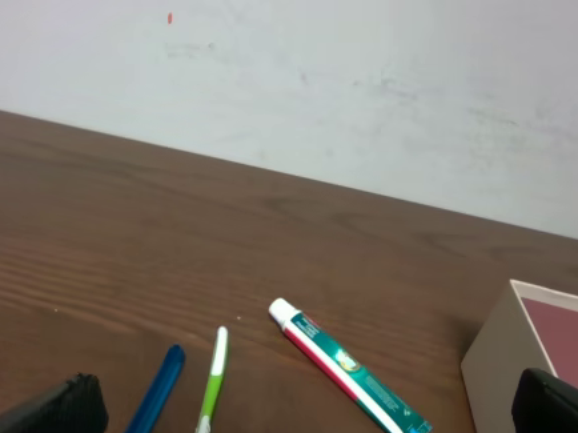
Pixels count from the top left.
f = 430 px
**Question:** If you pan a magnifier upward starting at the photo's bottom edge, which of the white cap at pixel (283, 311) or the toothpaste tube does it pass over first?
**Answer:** the toothpaste tube

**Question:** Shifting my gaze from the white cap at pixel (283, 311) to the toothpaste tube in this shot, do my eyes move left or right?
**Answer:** right

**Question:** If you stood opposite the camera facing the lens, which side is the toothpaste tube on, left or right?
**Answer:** left

